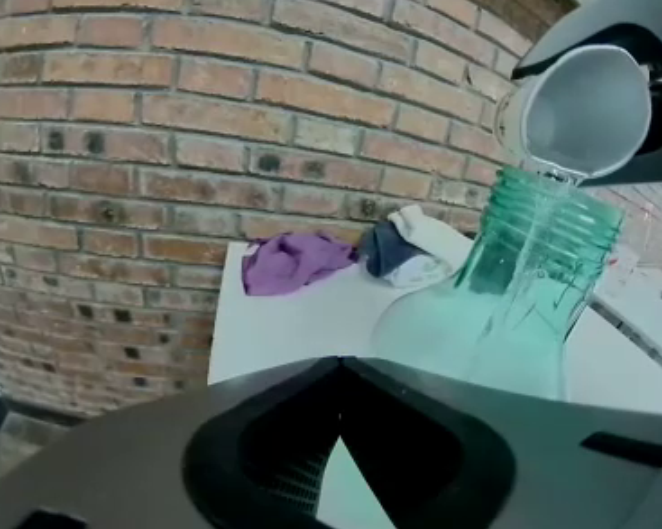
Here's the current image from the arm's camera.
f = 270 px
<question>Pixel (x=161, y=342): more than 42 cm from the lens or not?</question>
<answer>Yes.</answer>
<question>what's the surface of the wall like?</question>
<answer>It's brick with mortar lines and some dark spots or holes.</answer>
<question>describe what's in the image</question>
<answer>A wrist camera view of a white table against a brick wall, with crumpled cloths on it and a cup pouring clear liquid into a green-tinted glass jar.</answer>
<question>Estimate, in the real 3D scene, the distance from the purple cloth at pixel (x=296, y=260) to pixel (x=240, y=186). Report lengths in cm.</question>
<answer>Approximately 15.8 cm.</answer>
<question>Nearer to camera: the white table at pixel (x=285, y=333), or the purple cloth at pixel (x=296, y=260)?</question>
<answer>The white table.</answer>
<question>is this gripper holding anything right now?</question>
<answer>No, nothing visible in its jaws</answer>
